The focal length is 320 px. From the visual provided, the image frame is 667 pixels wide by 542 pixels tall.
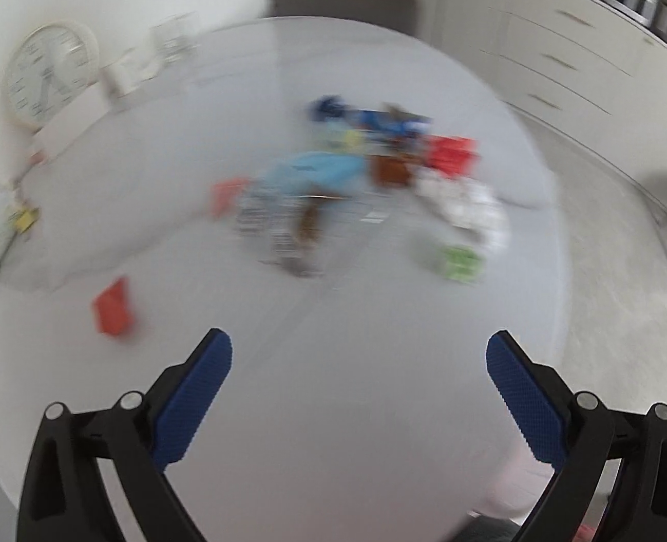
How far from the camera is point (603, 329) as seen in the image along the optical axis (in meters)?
0.948

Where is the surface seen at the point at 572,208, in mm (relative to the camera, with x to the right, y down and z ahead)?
(1195, -298, 1235)

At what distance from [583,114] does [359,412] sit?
204.2 cm

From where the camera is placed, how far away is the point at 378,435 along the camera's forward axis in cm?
23.9

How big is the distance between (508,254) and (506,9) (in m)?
1.776

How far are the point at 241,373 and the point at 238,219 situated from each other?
0.145 meters

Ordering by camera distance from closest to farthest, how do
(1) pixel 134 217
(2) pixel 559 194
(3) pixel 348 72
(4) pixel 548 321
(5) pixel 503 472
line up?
(5) pixel 503 472, (4) pixel 548 321, (1) pixel 134 217, (3) pixel 348 72, (2) pixel 559 194

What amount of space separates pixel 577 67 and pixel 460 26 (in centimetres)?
74.8

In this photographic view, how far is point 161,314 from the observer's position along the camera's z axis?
0.299 m

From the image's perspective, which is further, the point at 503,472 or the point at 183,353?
the point at 183,353

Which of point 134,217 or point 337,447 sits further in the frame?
point 134,217

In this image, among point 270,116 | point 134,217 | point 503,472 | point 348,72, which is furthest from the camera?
point 348,72

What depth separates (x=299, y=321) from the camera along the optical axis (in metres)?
0.290

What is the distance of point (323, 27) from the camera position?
622 mm

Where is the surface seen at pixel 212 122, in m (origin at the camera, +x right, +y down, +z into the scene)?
(-0.202, -0.236, 0.446)

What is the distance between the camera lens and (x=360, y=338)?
27.9 centimetres

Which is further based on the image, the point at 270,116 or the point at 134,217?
the point at 270,116

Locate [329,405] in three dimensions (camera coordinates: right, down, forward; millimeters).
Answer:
(-5, 115, 254)

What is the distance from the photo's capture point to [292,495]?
21.7cm

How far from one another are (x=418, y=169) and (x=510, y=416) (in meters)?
0.283

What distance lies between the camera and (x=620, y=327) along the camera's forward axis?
936 mm

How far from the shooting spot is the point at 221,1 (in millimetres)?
646

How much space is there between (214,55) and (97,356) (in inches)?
26.71
